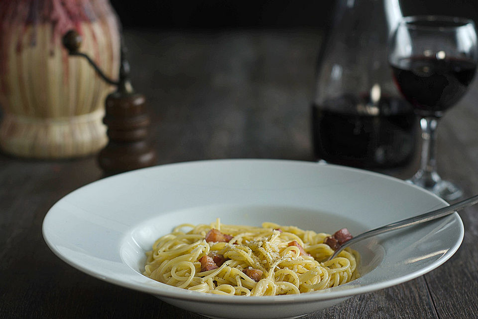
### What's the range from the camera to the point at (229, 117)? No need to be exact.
roughly 1180 millimeters

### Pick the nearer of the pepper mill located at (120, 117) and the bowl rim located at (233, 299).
the bowl rim

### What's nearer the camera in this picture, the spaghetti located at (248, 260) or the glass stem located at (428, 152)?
the spaghetti

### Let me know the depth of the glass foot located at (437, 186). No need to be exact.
roughly 903 millimeters

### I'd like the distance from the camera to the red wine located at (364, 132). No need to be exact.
roughly 923 millimeters

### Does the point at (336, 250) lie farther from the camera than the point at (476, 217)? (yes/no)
no

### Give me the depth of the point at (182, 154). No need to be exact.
roughly 1031 millimeters

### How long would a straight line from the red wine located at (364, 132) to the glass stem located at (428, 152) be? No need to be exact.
roughly 70 millimeters

